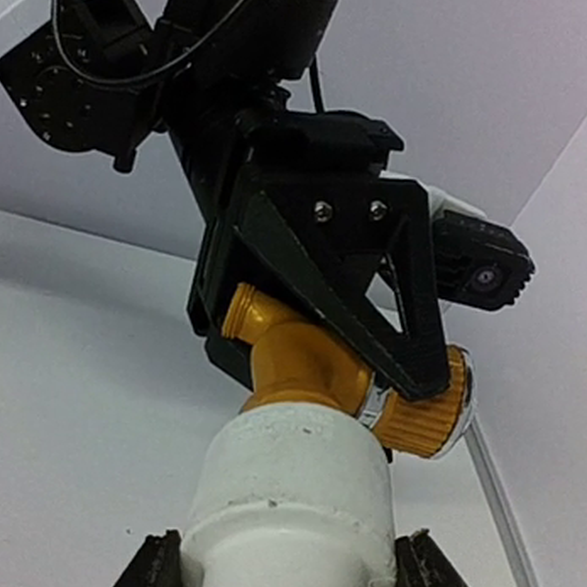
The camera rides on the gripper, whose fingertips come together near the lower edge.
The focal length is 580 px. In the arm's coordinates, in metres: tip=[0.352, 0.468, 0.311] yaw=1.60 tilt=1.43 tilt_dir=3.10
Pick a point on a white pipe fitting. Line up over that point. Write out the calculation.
White pipe fitting: at (288, 548)
Going straight down, the gripper lands at: (298, 562)
Offset right in the picture ≈ -0.008 m
Offset up in the picture ≈ -0.006 m, ignoring height (the point only appears above the landing spot because of the viewpoint)
Picture right, in the arm's axes = (cos(yaw), sin(yaw)) = (cos(1.60), sin(1.60)) = (-0.029, 1.000)
Picture up, in the arm's axes = (-sin(yaw), cos(yaw)) = (-1.000, -0.029)
Move = offset right × picture right + offset up × picture up = -0.008 × (-0.029, 1.000) + (-0.006) × (-1.000, -0.029) = (0.006, -0.008) m
New position = tip + move = (0.352, 0.468) + (0.006, -0.008) = (0.358, 0.460) m
Distance to move = √(0.006² + (-0.008)²) = 0.010 m
Already lined up (within 0.02 m)? 0.010 < 0.02, so yes
